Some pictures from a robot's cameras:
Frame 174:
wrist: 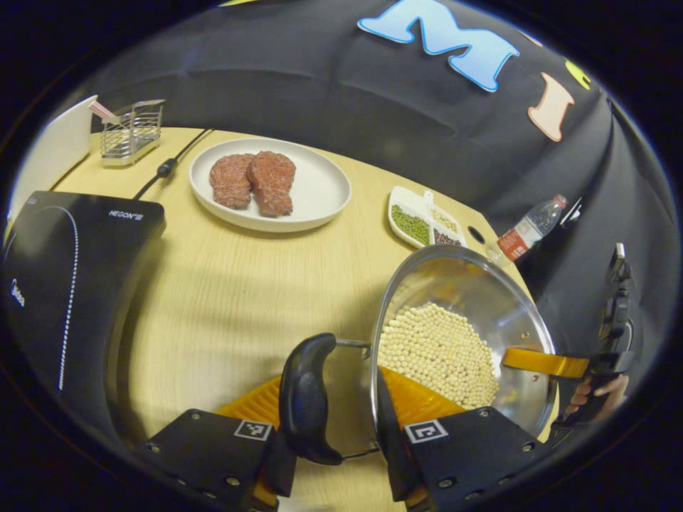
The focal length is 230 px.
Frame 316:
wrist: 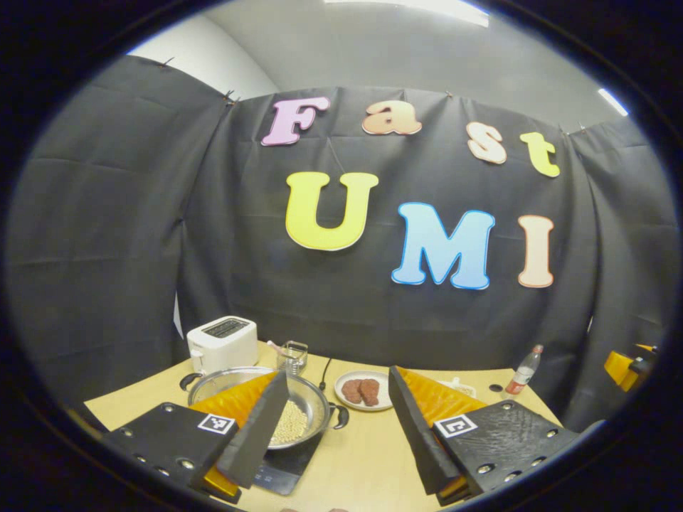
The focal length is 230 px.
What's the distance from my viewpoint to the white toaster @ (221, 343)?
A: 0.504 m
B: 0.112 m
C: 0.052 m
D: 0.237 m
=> A
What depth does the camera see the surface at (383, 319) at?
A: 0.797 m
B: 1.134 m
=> A
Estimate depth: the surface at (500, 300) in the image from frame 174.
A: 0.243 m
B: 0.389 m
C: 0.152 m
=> A
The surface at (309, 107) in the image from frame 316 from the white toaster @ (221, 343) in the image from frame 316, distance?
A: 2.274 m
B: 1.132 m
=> B
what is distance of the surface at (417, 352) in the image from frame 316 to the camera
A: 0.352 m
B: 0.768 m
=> B
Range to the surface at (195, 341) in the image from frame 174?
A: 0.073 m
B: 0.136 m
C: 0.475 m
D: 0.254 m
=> B
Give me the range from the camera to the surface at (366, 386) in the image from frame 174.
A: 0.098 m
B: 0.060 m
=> A
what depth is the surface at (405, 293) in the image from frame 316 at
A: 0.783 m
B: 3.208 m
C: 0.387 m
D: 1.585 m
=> A
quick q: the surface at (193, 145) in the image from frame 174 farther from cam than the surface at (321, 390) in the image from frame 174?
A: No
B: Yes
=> B
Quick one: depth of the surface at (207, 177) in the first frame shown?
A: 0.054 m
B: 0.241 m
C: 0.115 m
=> B
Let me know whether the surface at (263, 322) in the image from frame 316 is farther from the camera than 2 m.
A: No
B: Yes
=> A
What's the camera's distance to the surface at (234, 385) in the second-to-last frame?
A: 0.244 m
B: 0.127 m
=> B
